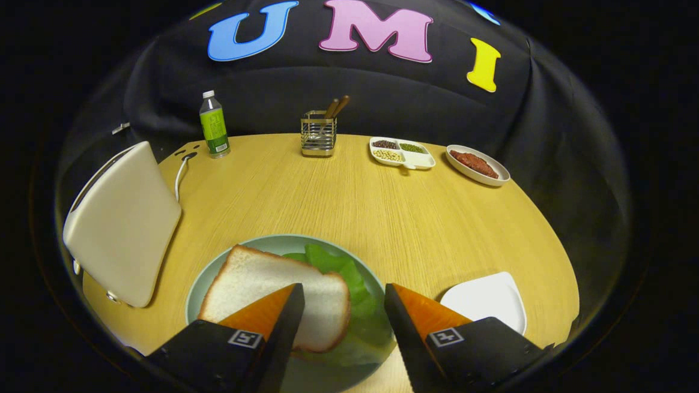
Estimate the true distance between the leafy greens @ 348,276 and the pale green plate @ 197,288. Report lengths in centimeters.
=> 16.3 centimeters
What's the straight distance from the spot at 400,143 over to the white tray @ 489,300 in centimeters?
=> 47.0 centimeters
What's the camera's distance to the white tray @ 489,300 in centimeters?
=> 16.6 centimeters
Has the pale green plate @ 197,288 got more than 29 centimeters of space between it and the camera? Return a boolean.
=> False
